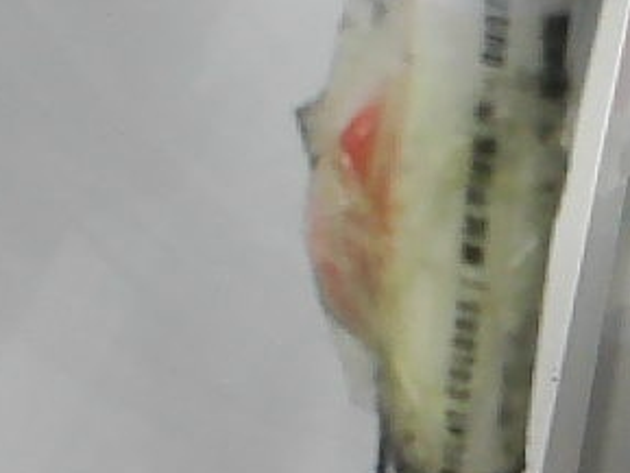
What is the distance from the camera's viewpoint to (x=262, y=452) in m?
0.21

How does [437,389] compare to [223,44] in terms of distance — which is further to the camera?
[223,44]

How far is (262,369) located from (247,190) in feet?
0.12

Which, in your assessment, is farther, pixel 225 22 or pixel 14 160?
pixel 225 22

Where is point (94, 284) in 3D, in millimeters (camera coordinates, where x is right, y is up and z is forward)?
(-37, -8, 188)

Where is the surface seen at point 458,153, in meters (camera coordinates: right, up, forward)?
(0.012, 0.007, 0.092)

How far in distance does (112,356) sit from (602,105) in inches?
8.94

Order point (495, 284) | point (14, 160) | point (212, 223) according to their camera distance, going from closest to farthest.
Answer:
1. point (495, 284)
2. point (14, 160)
3. point (212, 223)

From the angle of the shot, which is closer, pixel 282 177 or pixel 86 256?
pixel 86 256

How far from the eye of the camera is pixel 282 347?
219mm

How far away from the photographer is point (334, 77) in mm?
102

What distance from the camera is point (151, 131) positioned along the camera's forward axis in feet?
0.67

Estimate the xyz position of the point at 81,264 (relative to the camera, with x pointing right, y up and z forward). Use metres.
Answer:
(-0.039, -0.005, 0.187)

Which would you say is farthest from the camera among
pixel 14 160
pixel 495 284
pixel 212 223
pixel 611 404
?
pixel 611 404

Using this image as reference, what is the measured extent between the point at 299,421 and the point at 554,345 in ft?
0.37

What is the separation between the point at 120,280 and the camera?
19.2 cm

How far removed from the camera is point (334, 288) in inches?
4.21

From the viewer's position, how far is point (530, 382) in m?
0.10

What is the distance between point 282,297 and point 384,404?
119mm

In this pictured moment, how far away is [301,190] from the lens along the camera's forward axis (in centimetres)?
23.3

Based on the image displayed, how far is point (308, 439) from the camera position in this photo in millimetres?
219

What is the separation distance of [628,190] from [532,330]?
0.983 feet

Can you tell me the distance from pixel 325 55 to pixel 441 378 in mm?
160
